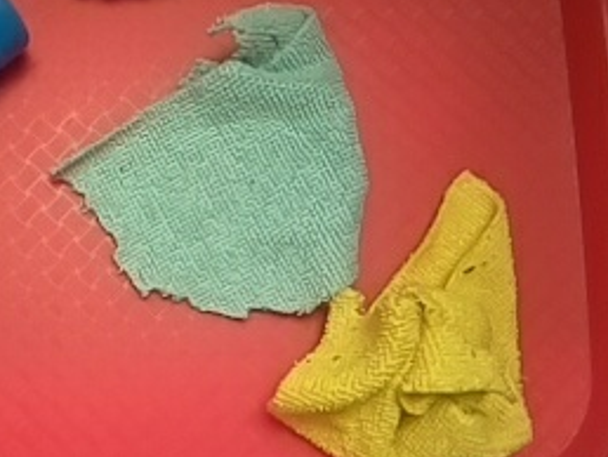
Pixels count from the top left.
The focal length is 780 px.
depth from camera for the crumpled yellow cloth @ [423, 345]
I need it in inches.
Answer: 10.2 in
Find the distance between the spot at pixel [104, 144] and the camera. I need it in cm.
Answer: 27.7 cm
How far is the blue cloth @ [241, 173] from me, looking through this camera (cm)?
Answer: 28.1 cm
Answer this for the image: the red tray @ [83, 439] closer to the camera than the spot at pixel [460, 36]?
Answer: Yes
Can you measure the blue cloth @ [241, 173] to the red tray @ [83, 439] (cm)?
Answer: 10.9 cm
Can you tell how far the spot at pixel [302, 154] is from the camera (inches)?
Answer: 11.2 in
